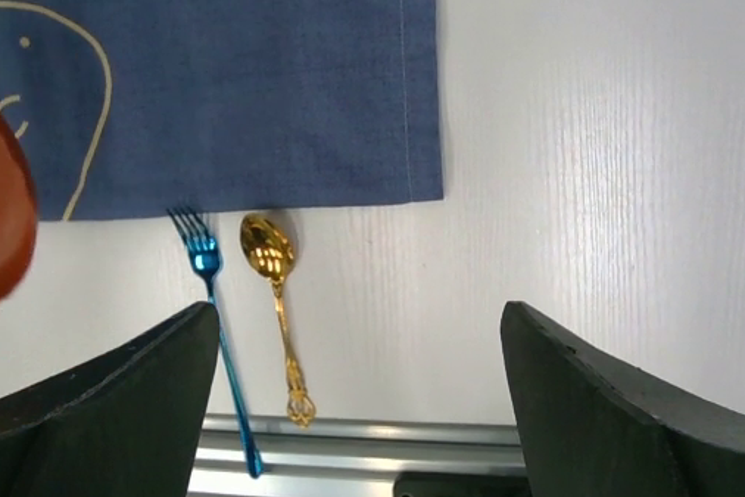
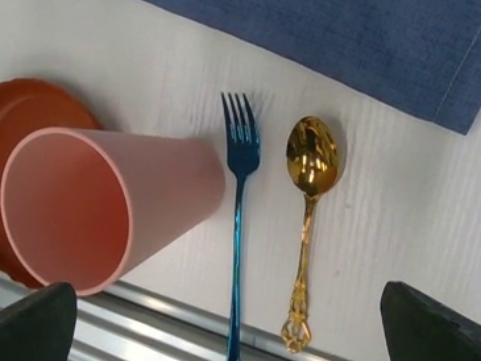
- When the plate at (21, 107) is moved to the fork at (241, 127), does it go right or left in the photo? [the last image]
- right
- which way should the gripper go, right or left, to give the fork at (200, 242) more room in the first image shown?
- right
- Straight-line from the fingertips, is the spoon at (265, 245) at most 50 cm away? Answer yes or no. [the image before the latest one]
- yes
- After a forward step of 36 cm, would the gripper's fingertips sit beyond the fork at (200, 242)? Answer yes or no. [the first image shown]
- yes
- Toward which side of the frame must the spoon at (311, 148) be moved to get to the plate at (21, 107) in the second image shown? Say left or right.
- left
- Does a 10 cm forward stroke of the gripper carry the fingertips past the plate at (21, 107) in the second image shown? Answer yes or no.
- no
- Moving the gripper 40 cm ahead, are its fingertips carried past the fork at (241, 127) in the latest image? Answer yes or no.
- yes
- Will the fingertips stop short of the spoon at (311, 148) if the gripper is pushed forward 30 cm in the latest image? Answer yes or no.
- no
